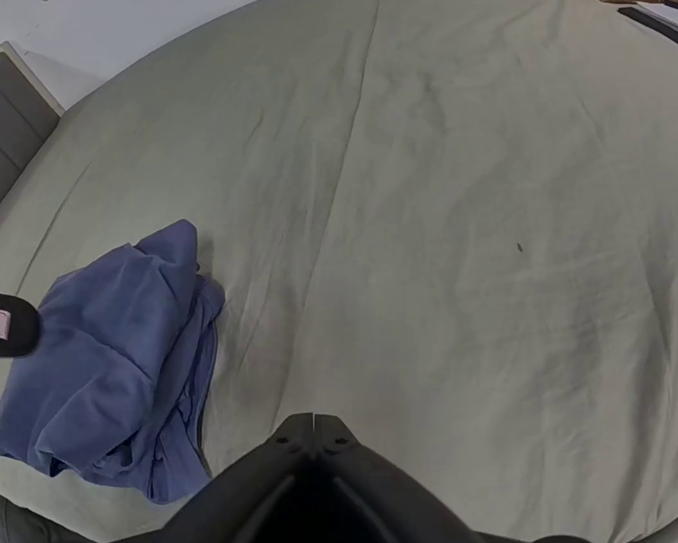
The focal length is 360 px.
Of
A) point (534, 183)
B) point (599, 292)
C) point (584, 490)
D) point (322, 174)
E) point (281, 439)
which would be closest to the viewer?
point (281, 439)

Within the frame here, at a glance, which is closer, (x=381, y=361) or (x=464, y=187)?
(x=381, y=361)

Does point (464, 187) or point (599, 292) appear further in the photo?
point (464, 187)

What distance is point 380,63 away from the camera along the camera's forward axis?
387 millimetres

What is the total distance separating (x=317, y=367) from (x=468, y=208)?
0.485ft

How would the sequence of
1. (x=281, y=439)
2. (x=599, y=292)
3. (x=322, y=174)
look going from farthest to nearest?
(x=322, y=174) → (x=599, y=292) → (x=281, y=439)

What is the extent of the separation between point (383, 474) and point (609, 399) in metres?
0.158

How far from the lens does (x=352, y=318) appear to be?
226 mm

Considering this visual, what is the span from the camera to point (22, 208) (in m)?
0.577

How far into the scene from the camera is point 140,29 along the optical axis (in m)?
0.860

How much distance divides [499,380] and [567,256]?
0.300 ft

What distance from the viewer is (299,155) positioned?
0.330m

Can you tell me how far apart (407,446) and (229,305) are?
0.158 metres

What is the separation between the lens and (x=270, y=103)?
0.410m

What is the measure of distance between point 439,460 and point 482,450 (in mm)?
23

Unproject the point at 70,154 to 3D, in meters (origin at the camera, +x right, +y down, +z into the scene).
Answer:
(-0.582, -0.257, 0.625)

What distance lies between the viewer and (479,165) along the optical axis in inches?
10.29

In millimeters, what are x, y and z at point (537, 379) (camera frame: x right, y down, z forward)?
(107, 58, 174)

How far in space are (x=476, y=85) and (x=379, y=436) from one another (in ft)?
1.059

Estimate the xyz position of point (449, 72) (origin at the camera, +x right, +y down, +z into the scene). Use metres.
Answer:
(0.120, -0.207, 0.339)

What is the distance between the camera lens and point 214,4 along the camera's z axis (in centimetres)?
84.2

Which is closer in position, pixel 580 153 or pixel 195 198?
pixel 580 153

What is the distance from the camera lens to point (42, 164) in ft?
2.302
